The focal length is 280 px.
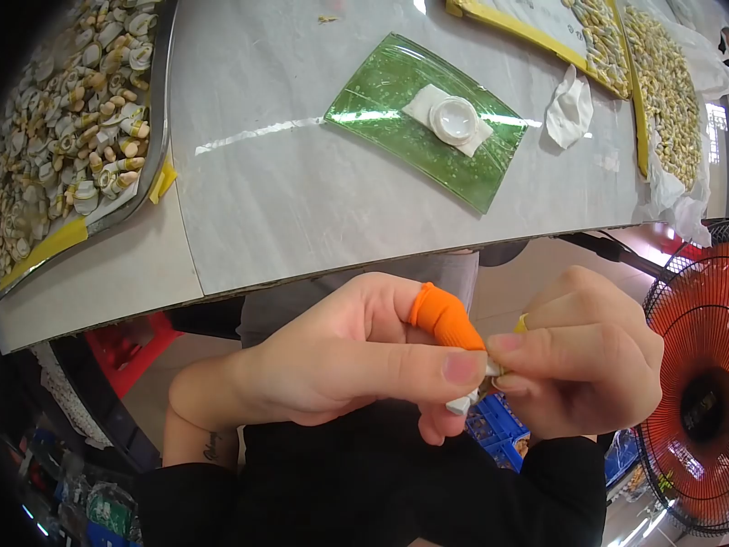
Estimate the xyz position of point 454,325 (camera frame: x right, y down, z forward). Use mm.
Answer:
(36, 21, 106)

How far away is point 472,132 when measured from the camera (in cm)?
13.0

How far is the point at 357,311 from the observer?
0.121 metres

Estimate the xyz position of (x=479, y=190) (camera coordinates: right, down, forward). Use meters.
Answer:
(0.065, -0.048, 0.147)

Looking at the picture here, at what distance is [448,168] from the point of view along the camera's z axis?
0.463 ft

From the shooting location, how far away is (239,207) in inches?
5.28

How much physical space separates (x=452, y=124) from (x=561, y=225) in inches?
4.58

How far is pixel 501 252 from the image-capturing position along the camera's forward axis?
1014mm

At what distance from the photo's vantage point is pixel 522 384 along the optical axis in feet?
0.238

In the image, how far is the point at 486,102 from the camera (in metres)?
0.129

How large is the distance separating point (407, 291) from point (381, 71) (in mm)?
113

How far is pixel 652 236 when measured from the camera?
4.149ft

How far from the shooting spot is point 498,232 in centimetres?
16.3

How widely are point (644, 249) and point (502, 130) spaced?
2.235 meters

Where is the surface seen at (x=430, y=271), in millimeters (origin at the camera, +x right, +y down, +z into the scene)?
(77, -2, 322)
